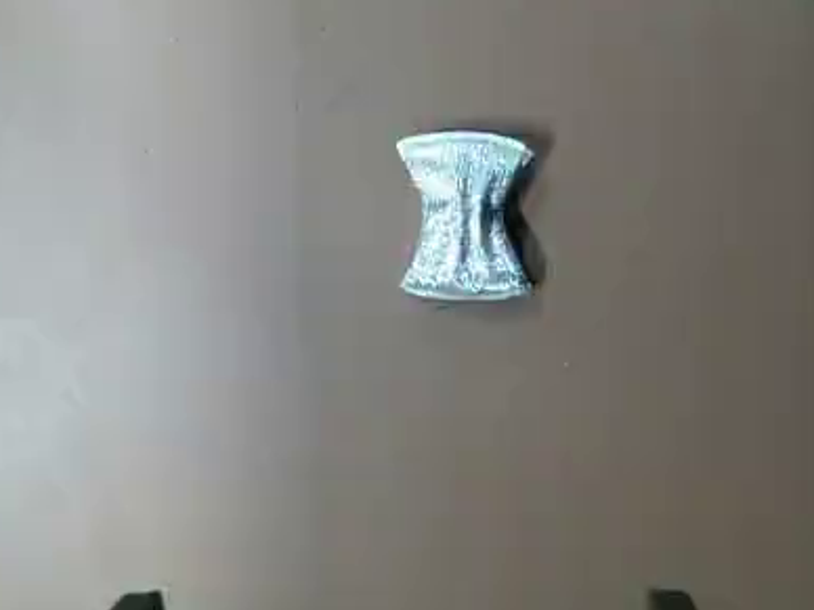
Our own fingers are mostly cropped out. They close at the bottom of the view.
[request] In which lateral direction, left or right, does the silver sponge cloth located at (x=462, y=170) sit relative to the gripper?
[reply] right
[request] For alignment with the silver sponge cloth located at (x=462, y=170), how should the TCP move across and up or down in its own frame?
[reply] right 0.4 inches, up 4.2 inches
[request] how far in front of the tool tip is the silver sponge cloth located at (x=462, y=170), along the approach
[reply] 16.9 inches
